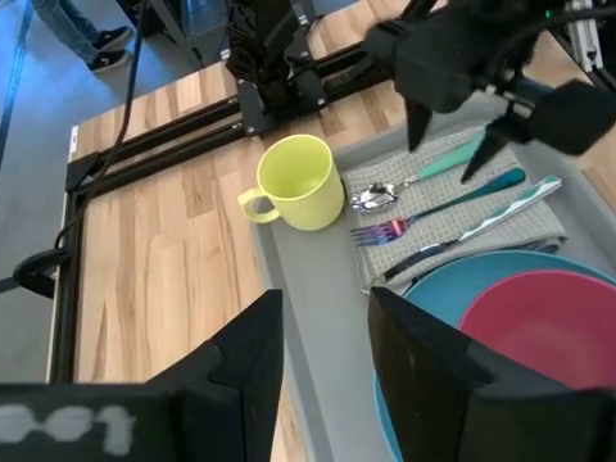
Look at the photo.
The difference in camera distance, the spot at pixel (x=162, y=107) minus the spot at pixel (x=123, y=226), is 4.0 in.
Straight-line distance, the spot at pixel (x=162, y=107) to the spot at pixel (x=298, y=203): 16.3 in.
The camera's distance to the spot at pixel (x=329, y=368) comes out to 17.2 in.
The spot at pixel (x=13, y=40) is at a depth of 127.3 in.
From the viewpoint of this photo, the spot at pixel (x=599, y=333) is 13.8 in away.
In the real scene, the spot at pixel (x=13, y=40) and the spot at pixel (x=569, y=93) are separated by 163.7 in, point to point.
A straight line from the spot at pixel (x=599, y=333) to the spot at pixel (x=123, y=226) would be 23.6 in long.
